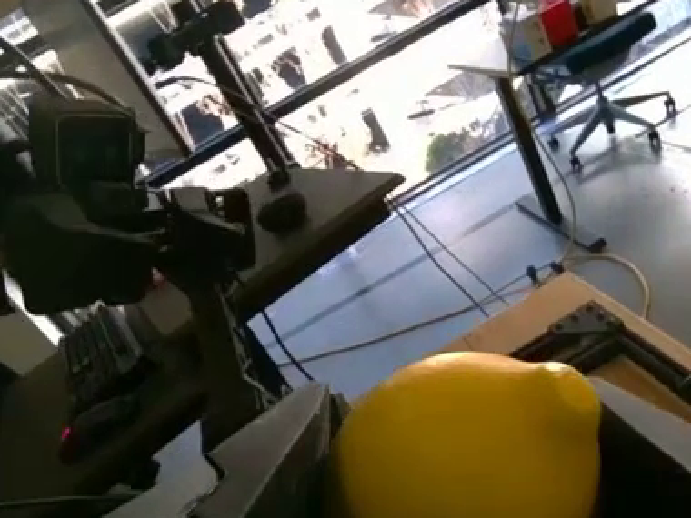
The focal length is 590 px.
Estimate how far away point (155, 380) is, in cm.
91.6
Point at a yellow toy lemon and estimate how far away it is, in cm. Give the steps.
Location: (462, 469)
Endpoints: (330, 489), (597, 489)
Size in pixels = 597 - 330 = 267 px
Actual size ≈ 3.8 cm
Depth = focal length * actual size / size in pixels = 590 * 3.8 / 267 = 8.4 cm
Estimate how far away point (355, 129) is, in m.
3.544
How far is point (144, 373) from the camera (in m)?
0.946
